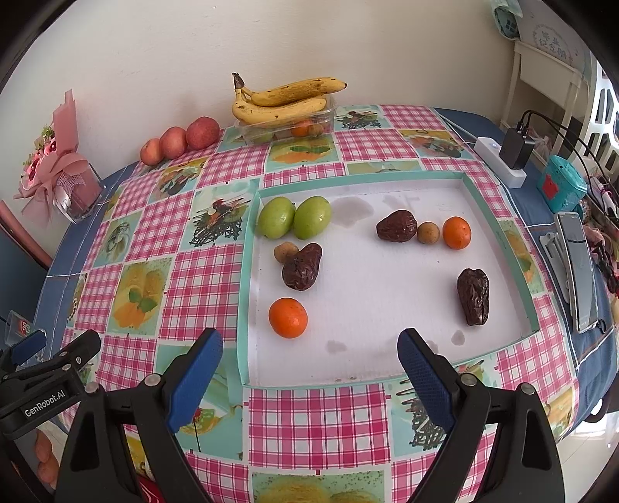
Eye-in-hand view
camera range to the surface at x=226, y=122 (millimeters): 471
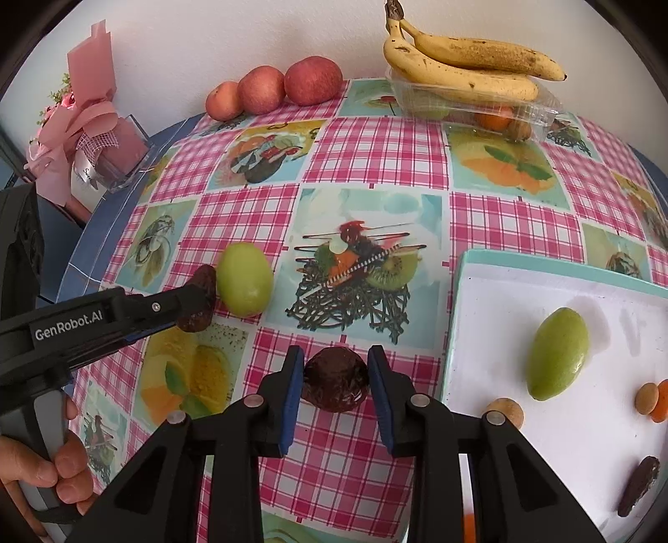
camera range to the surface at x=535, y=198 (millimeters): 149
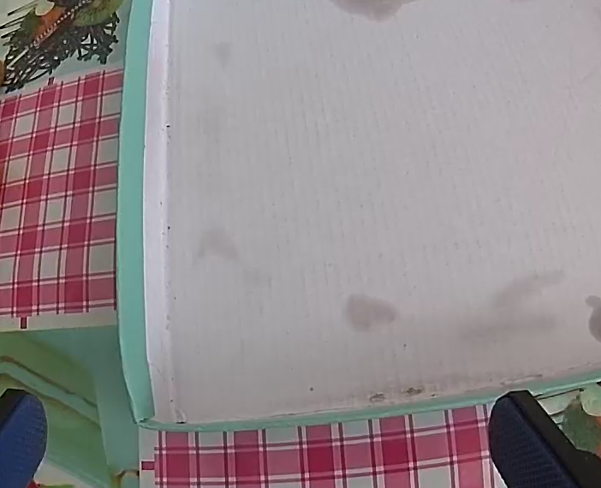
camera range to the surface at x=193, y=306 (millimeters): 191
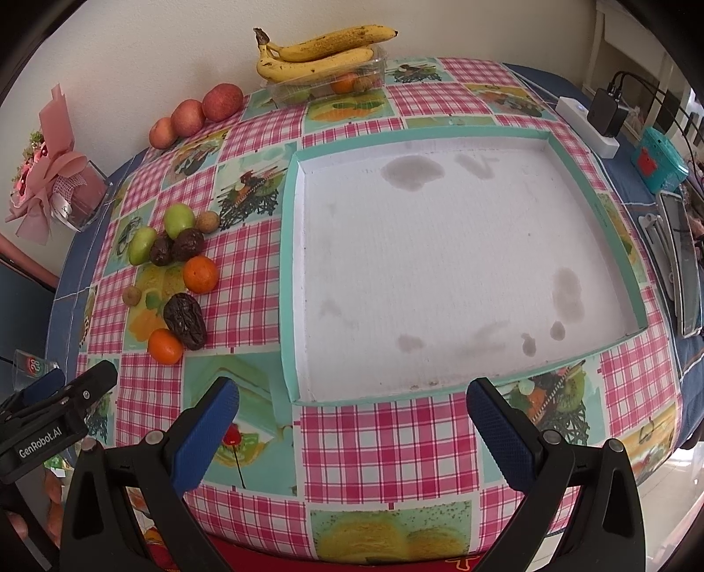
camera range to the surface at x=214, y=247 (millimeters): 251
